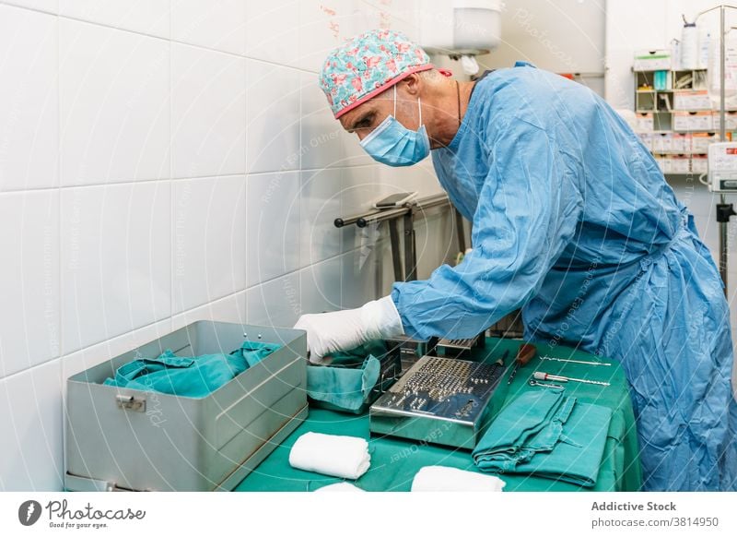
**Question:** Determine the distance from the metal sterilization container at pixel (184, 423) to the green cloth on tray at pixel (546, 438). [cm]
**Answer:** That's roughly 70 cm.

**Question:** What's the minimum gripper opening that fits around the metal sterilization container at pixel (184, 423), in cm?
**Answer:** Close to 29 cm.

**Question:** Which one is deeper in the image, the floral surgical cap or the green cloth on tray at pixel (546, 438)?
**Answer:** The floral surgical cap, I'd say.

